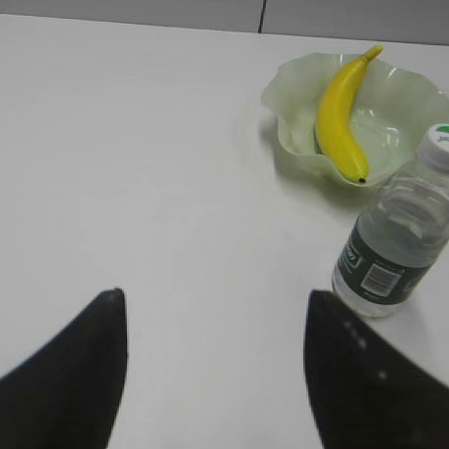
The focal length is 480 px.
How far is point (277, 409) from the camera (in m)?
0.348
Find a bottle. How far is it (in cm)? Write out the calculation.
Pixel: (397, 237)
Edges: (378, 196), (444, 247)
Apparent span = sqrt((444 - 378)^2 + (247 - 196)^2) = 83 px
Real span ≈ 5.5 cm
Distance = focal length * real span / apparent span = 480 * 5.5 / 83 = 31.8 cm
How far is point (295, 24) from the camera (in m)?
0.701
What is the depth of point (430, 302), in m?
0.419
